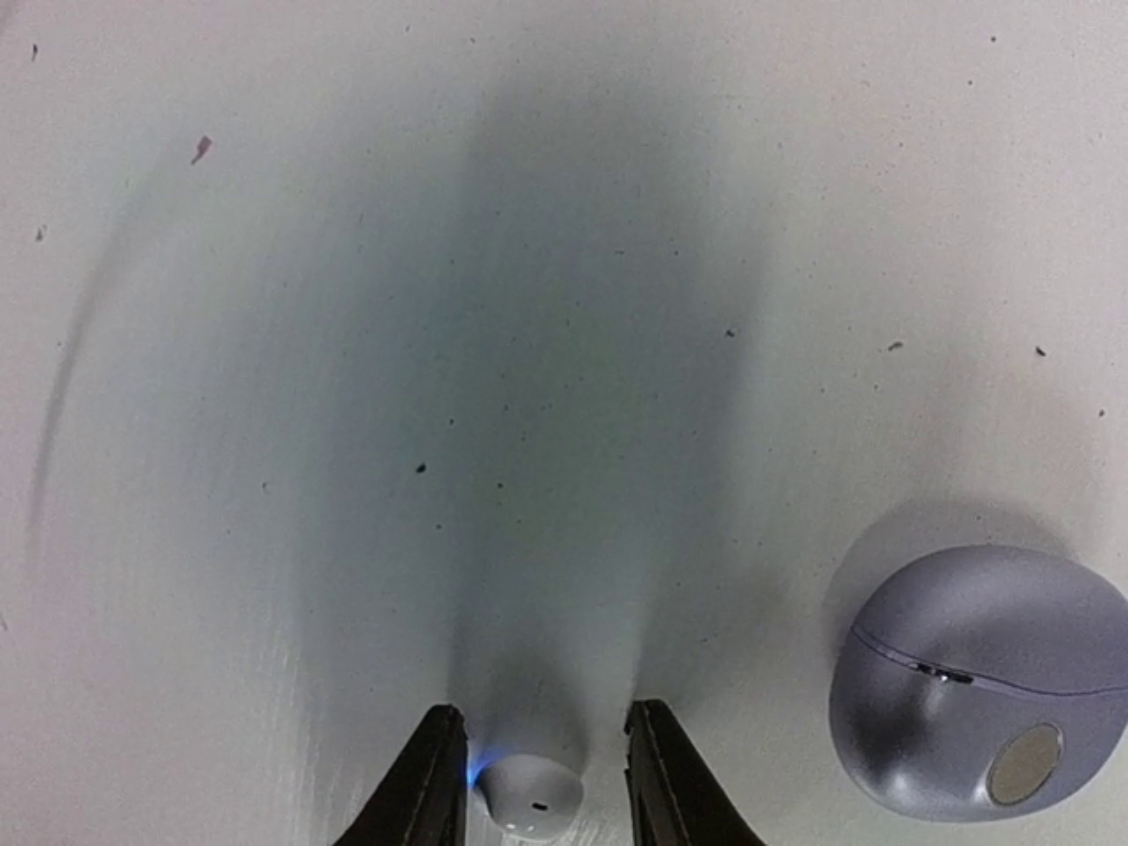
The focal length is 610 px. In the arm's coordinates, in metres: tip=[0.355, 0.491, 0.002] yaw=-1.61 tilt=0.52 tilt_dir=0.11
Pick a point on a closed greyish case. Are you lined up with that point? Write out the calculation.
Closed greyish case: at (987, 705)
Going straight down, the gripper lands at: (549, 726)
Offset right in the image ~ 0.066 m
Offset up in the image ~ 0.009 m
Image right, in the arm's axes = (cos(yaw), sin(yaw)) = (cos(-1.61), sin(-1.61)) = (-0.039, -0.999)
Image up, in the arm's axes = (-sin(yaw), cos(yaw)) = (0.999, -0.039)
Move = offset right * image right + offset up * image up = 0.066 * (-0.039, -0.999) + 0.009 * (0.999, -0.039) = (0.006, -0.066) m
Target = tip + move = (0.355, 0.491) + (0.006, -0.066) = (0.361, 0.425) m
Length of the move = sqrt(0.006**2 + (-0.066)**2) = 0.066 m
Lined up (within 0.02 m)? 0.066 >= 0.02, so no
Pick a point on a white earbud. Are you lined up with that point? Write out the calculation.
White earbud: at (529, 799)
Going straight down, the gripper lands at: (549, 726)
Offset right in the image ~ -0.004 m
Offset up in the image ~ -0.016 m
Image right, in the arm's axes = (cos(yaw), sin(yaw)) = (cos(-1.61), sin(-1.61)) = (-0.039, -0.999)
Image up, in the arm's axes = (-sin(yaw), cos(yaw)) = (0.999, -0.039)
Move = offset right * image right + offset up * image up = -0.004 * (-0.039, -0.999) + (-0.016) * (0.999, -0.039) = (-0.016, 0.005) m
Target = tip + move = (0.355, 0.491) + (-0.016, 0.005) = (0.339, 0.496) m
Length of the move = sqrt((-0.016)**2 + 0.005**2) = 0.017 m
Lined up (within 0.02 m)? 0.017 < 0.02, so yes
